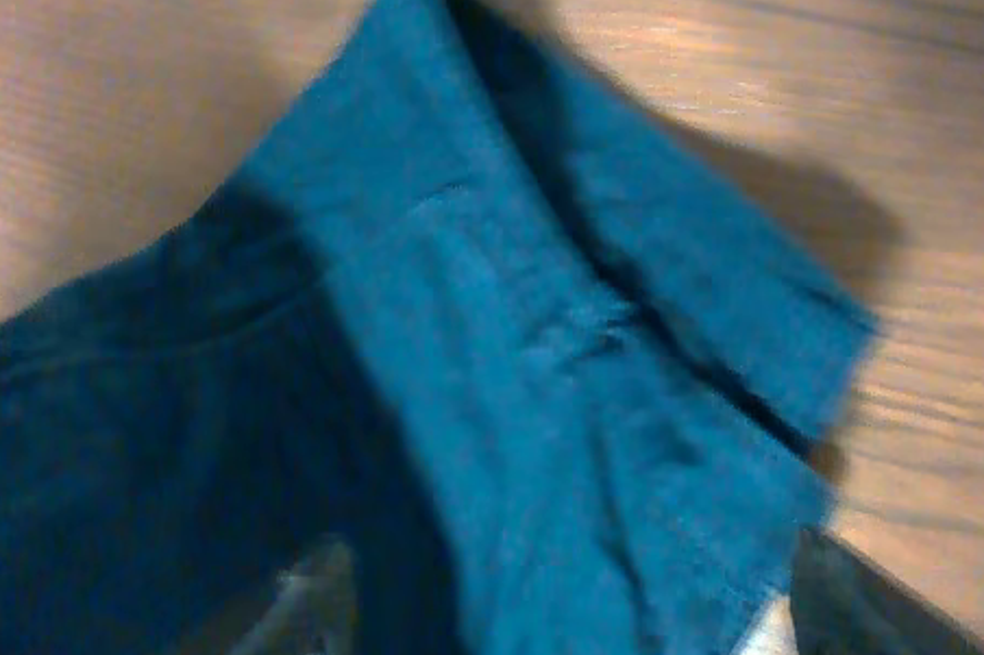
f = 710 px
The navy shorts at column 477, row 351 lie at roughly 9.3in from the camera.
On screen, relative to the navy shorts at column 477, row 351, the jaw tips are lower.
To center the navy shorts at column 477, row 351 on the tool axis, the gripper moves 1.2in to the left and 1.4in down.
